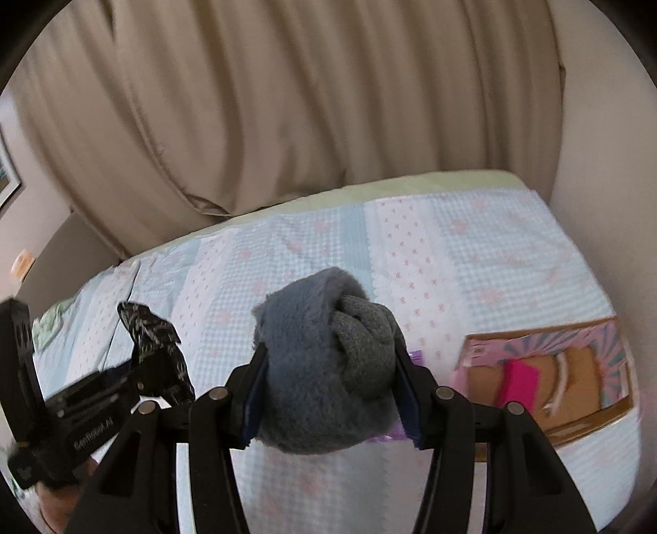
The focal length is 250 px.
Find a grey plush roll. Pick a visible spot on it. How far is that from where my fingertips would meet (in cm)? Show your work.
Where the fingertips would meet: at (333, 348), depth ≈ 12.9 cm
Grey plush roll: at (329, 341), depth ≈ 8.5 cm
Forward = object depth − fingertip depth = 8.5 − 12.9 = -4.4 cm
Right of the fingertips ≈ -0.2 cm
Down from the fingertips ≈ -1.5 cm
Total distance = √(forward² + right² + down²) = √((-4.4)² + (-0.2)² + (-1.5)²) = 4.7 cm
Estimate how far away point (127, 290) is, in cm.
74.2
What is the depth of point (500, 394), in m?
0.281
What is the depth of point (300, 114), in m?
0.595
